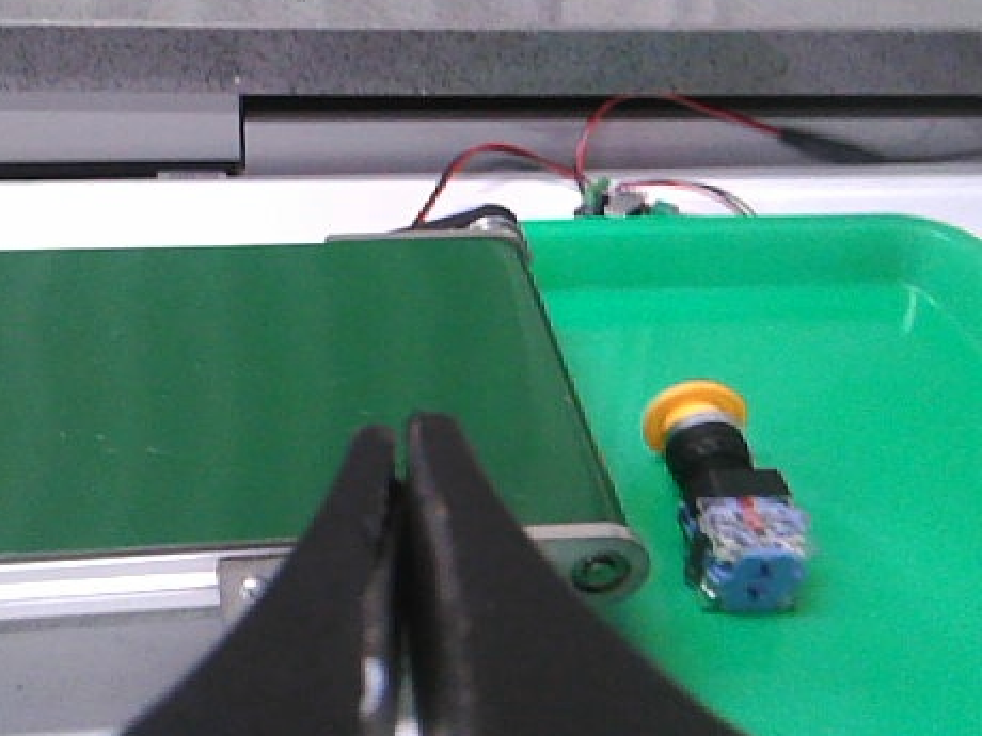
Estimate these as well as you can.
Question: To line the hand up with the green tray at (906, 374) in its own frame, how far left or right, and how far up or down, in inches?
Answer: right 7.8 in, down 5.2 in

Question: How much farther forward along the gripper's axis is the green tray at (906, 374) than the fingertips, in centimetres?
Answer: 26.4 cm

